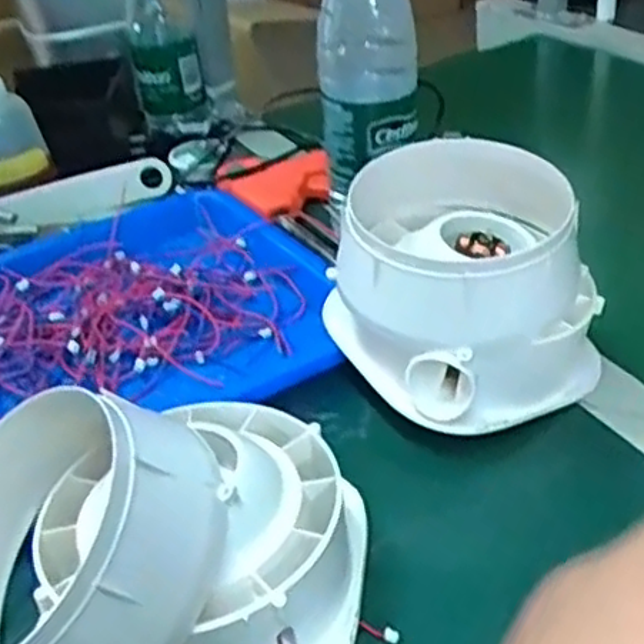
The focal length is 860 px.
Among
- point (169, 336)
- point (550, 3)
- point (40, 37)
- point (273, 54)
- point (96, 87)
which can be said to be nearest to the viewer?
point (169, 336)

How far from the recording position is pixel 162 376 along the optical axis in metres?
0.520

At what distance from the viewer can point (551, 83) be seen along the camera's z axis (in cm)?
108.4

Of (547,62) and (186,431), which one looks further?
(547,62)

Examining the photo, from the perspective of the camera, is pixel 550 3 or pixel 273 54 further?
pixel 273 54

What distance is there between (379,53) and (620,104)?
0.659 metres

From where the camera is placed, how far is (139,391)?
511 millimetres

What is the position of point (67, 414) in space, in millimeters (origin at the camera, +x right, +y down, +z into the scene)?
(-110, 40, 378)

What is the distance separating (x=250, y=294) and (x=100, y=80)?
29.1 centimetres

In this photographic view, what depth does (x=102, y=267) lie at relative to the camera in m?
0.604

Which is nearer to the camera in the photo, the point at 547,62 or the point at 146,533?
the point at 146,533

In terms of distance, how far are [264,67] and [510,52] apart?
1.043 feet

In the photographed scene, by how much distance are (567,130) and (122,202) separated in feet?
2.246

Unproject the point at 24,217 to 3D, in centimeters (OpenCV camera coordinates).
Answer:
(-22.6, -7.9, 65.8)

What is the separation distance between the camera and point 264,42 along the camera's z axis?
1.126 m

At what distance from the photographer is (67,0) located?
823 mm

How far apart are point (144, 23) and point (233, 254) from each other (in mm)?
284

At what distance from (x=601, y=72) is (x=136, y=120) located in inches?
23.54

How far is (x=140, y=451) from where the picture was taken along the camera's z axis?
1.040ft

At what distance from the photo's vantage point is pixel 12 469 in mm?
374

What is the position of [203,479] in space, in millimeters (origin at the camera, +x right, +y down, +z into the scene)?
(-46, 61, 338)

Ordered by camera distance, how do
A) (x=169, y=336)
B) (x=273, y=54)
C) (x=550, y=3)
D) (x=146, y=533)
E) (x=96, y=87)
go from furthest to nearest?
(x=273, y=54), (x=550, y=3), (x=96, y=87), (x=169, y=336), (x=146, y=533)

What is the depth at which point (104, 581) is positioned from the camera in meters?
0.296
